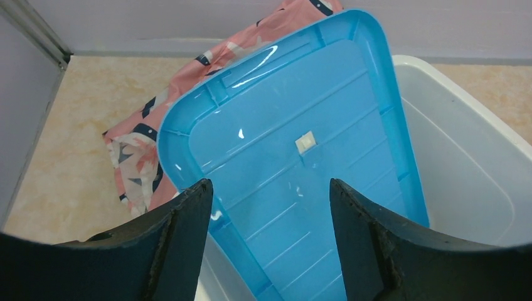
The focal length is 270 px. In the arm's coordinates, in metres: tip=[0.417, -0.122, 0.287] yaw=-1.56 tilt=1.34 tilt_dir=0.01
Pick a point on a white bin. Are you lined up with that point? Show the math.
White bin: at (473, 155)
Going straight down, the gripper lands at: (267, 230)
Error right in the picture ≈ 0.228 m
Error up in the picture ≈ 0.082 m
Picture right, in the arm's axes = (cos(yaw), sin(yaw)) = (cos(-1.56), sin(-1.56)) = (0.011, -1.000)
Picture up, in the arm's axes = (-sin(yaw), cos(yaw)) = (1.000, 0.011)
Move = error right × picture right + error up × picture up = 0.228 × (0.011, -1.000) + 0.082 × (1.000, 0.011) = (0.085, -0.227) m
Target = tip + move = (0.417, -0.122) + (0.085, -0.227) = (0.502, -0.349) m
Length of the move = √(0.085² + (-0.227)²) = 0.242 m
Lined up (within 0.02 m)? 0.242 ≥ 0.02, so no
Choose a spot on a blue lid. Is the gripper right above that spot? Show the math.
Blue lid: at (290, 122)
Going straight down, the gripper lands at: (267, 230)
Error right in the picture ≈ 0.019 m
Error up in the picture ≈ 0.083 m
Picture right, in the arm's axes = (cos(yaw), sin(yaw)) = (cos(-1.56), sin(-1.56)) = (0.011, -1.000)
Picture up, in the arm's axes = (-sin(yaw), cos(yaw)) = (1.000, 0.011)
Move = error right × picture right + error up × picture up = 0.019 × (0.011, -1.000) + 0.083 × (1.000, 0.011) = (0.083, -0.018) m
Target = tip + move = (0.417, -0.122) + (0.083, -0.018) = (0.500, -0.140) m
Length of the move = √(0.083² + (-0.018)²) = 0.085 m
Lined up (within 0.02 m)? 0.085 ≥ 0.02, so no
